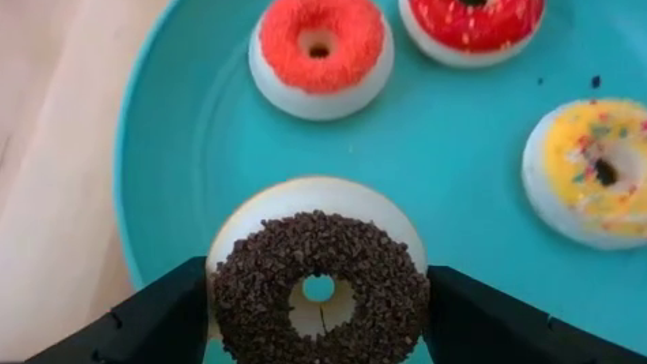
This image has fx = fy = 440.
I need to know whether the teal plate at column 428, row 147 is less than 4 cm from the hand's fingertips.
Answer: nope
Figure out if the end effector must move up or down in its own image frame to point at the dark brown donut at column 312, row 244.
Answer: Up.
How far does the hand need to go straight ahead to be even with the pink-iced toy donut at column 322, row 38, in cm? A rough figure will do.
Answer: Close to 7 cm.
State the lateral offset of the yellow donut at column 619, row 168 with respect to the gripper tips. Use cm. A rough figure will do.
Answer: It's 10 cm to the right.
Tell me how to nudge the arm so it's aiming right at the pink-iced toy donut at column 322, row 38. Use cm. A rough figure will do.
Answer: 0 cm to the right and 6 cm up, roughly.
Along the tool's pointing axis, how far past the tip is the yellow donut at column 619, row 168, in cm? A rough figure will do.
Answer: Still 4 cm.
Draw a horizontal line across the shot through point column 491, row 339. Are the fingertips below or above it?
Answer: In the shot, the fingertips are above point column 491, row 339.
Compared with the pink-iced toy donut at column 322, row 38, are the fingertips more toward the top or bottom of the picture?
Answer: The fingertips are nearer the bottom of the picture than the pink-iced toy donut at column 322, row 38.
